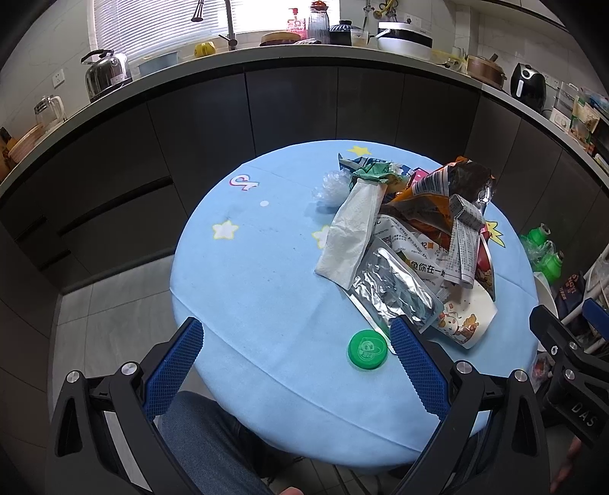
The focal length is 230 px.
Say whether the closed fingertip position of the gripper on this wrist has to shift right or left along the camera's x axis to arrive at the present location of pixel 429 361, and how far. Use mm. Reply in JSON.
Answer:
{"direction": "right", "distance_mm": 50}

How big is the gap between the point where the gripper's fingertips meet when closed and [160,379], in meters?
0.083

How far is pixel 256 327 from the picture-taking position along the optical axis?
217mm

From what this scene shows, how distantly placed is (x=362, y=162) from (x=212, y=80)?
614 millimetres

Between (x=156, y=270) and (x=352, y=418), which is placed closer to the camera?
(x=352, y=418)

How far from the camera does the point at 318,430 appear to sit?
0.153m

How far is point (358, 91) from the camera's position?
0.735m

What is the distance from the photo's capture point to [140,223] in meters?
0.833

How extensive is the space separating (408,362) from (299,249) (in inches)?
8.13

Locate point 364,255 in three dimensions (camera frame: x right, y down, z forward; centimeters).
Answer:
(6.7, -0.1, 23.4)

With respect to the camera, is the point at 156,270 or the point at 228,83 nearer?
the point at 228,83

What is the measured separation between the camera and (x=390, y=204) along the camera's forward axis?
22.2 cm

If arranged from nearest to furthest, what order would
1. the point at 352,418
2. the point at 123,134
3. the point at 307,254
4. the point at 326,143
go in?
1. the point at 352,418
2. the point at 307,254
3. the point at 326,143
4. the point at 123,134

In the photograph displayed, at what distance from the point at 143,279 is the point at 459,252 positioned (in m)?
1.192

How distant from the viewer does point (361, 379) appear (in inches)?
7.13

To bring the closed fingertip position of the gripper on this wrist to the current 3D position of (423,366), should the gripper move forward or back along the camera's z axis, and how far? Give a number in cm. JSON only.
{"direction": "back", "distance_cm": 5.5}

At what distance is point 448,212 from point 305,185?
23.6 cm

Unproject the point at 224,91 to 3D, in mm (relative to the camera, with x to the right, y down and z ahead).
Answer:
(-245, -539, 601)

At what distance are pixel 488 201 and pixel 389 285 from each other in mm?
149

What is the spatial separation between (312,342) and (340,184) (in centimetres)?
19.1

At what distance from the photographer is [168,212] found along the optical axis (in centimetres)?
85.7

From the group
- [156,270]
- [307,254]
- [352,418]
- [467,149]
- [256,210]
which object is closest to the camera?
[352,418]

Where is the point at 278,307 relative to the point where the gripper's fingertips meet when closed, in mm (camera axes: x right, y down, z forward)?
(-20, 17, 102)

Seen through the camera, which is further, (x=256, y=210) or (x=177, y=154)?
(x=177, y=154)

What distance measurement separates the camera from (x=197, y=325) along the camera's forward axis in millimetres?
104

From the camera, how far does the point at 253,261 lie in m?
0.271

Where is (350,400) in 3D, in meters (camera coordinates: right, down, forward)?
(0.044, 0.123, 0.168)
